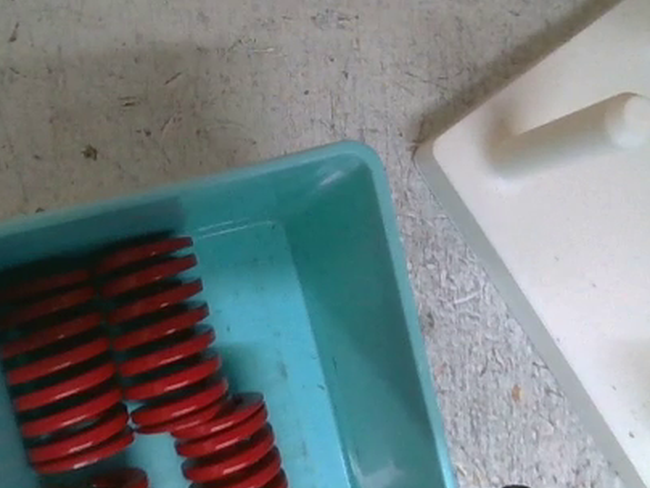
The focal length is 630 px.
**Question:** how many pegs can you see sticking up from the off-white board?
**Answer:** just one

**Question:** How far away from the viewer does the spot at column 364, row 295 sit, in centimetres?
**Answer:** About 16.2 cm.

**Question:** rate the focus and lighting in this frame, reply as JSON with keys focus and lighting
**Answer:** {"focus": "slightly soft", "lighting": "daylight-like, with soft shadows"}

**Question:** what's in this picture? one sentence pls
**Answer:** A teal plastic bin holding red coil springs sits on a scuffed grey surface, next to an off-white board with a peg sticking up from it.

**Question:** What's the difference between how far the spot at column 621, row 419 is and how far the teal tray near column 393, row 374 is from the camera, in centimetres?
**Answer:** About 7.3 cm.

